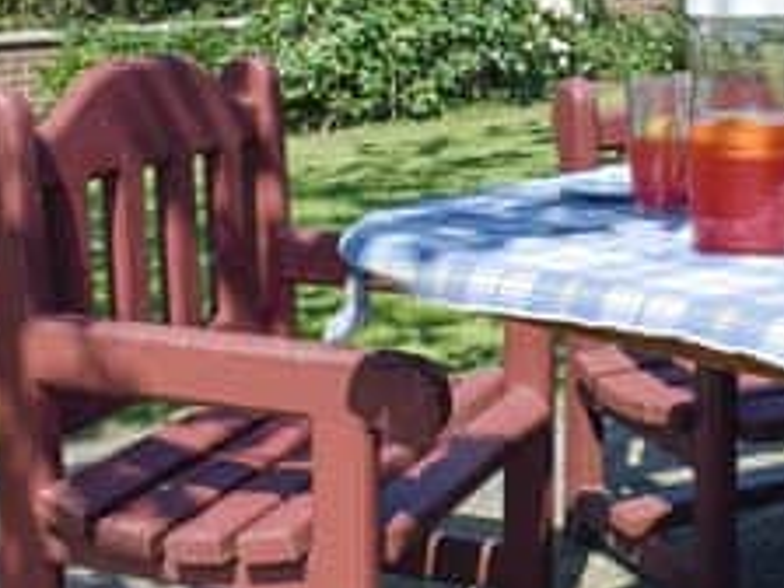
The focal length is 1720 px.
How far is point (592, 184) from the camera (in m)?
2.50
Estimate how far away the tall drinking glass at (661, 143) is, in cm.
226.2
